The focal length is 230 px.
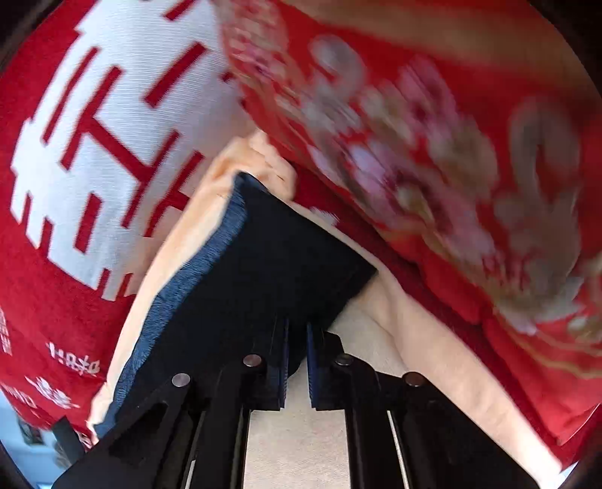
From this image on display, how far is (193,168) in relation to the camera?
0.784 ft

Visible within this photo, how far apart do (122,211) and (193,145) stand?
0.371ft

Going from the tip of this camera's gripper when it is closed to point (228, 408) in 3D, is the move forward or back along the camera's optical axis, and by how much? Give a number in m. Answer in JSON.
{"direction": "back", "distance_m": 0.077}

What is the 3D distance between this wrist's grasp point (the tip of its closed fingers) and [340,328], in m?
0.031

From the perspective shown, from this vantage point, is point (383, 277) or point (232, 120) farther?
point (232, 120)

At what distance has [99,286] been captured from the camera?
241 mm

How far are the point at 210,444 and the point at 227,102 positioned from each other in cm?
27.9

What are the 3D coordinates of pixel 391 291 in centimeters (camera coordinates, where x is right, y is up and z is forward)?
(5.7, -2.2, 12.8)

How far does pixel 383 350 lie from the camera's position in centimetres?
12.4

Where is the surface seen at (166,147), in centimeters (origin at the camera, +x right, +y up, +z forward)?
(-13.9, 11.5, 20.0)

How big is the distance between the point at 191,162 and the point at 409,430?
28.8 centimetres

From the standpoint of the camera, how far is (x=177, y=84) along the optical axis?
0.160 meters

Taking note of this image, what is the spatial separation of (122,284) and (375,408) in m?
0.354

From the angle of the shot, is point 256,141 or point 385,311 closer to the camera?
point 385,311

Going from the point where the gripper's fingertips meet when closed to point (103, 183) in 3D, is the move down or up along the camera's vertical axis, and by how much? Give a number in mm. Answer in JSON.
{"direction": "up", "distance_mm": 114}

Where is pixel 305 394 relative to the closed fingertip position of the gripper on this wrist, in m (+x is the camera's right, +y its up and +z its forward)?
(0.005, -0.060, 0.010)

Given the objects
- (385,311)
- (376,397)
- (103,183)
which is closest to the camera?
(376,397)

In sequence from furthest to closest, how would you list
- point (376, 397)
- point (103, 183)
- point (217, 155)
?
point (217, 155) → point (103, 183) → point (376, 397)

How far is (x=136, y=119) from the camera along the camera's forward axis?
0.161 meters

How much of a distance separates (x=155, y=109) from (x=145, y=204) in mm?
111

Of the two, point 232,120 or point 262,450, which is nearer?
point 262,450

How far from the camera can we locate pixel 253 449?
14.7 cm

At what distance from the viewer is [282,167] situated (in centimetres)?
19.1

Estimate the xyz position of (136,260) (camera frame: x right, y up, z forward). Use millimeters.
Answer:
(-221, -9, 265)

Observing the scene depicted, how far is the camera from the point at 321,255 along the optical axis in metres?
0.149

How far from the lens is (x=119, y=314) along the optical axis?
0.295 meters

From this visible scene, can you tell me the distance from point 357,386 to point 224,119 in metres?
0.271
